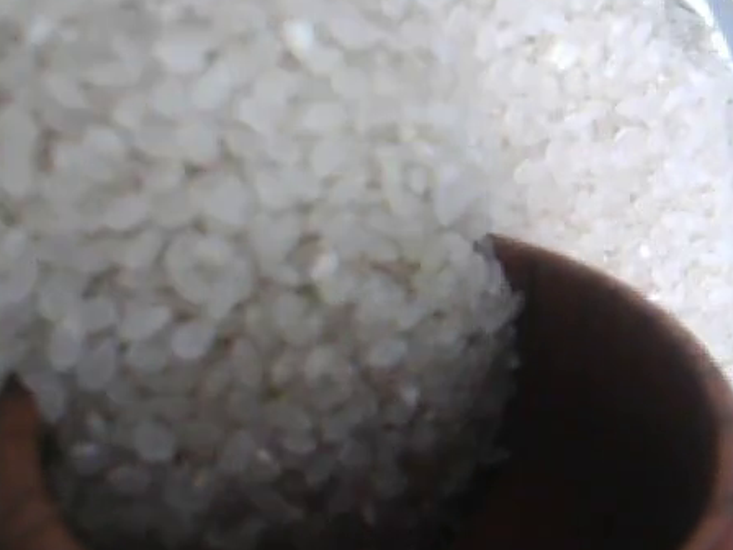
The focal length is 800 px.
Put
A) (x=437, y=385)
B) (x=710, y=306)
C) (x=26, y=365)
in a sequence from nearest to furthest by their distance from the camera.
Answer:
(x=26, y=365)
(x=437, y=385)
(x=710, y=306)

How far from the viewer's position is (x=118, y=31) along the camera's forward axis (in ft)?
0.277

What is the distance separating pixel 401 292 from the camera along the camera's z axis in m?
0.101

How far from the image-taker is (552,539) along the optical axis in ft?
0.362

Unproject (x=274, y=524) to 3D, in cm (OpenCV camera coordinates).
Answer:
(-1.1, 3.0, 9.8)

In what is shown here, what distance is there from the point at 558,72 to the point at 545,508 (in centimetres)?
6.3

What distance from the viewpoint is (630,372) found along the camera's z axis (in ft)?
0.332

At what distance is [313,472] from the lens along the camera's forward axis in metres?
0.099

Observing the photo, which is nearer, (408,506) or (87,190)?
(87,190)

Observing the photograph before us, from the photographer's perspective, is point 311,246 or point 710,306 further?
point 710,306

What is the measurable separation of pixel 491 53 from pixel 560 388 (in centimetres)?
4.8

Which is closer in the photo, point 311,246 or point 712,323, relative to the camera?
point 311,246

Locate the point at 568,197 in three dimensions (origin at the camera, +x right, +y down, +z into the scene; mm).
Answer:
(32, -12, 127)

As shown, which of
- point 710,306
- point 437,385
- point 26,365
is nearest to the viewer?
point 26,365

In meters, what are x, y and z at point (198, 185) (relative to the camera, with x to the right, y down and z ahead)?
(-0.018, -0.010, 0.088)

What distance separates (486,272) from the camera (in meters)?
0.109

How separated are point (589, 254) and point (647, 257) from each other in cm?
1.4

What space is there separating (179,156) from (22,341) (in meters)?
0.025

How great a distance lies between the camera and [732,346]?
0.161m

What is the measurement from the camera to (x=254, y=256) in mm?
91

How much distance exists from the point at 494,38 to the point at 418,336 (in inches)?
1.76

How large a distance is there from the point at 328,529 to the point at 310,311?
0.029 m

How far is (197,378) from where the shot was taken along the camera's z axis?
3.52 inches
